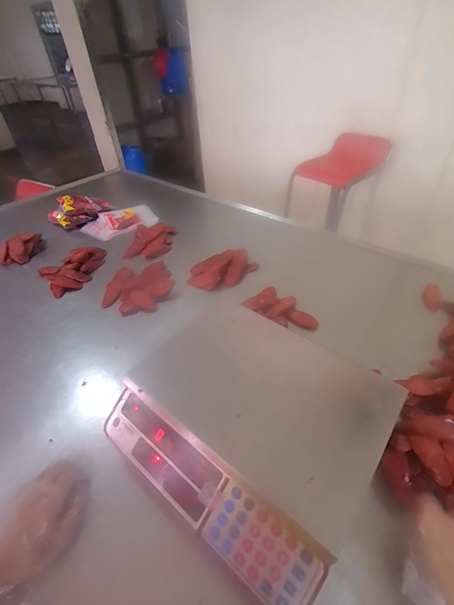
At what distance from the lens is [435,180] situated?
178.6cm

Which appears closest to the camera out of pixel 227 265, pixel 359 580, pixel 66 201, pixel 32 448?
pixel 359 580

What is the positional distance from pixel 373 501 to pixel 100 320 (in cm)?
66.0

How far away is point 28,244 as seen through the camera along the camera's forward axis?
3.303 ft

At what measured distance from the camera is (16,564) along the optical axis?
1.201ft

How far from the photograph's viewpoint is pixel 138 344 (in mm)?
686

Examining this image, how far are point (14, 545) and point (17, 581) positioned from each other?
3.8cm

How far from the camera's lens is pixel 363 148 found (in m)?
1.82

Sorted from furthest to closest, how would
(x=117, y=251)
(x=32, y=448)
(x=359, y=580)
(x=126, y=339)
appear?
(x=117, y=251) > (x=126, y=339) > (x=32, y=448) > (x=359, y=580)

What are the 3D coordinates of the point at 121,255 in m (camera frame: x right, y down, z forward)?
(-0.346, -0.152, 0.982)

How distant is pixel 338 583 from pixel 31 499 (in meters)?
0.41

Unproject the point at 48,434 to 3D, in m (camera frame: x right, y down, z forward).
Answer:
(-0.316, 0.235, 0.531)

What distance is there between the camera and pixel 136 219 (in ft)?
3.86

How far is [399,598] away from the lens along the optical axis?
0.35 m

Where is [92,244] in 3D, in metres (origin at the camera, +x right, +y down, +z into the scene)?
(-0.469, -0.203, 1.047)

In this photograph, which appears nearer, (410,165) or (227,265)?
(227,265)

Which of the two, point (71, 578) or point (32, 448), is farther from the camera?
point (32, 448)

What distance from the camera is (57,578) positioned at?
14.96 inches

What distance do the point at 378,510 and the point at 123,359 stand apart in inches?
20.58

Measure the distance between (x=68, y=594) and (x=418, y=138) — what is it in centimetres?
225.2

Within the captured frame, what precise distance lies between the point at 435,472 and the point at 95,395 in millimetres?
571

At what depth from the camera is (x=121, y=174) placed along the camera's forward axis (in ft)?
5.90

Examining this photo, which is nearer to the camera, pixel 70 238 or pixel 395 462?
pixel 395 462
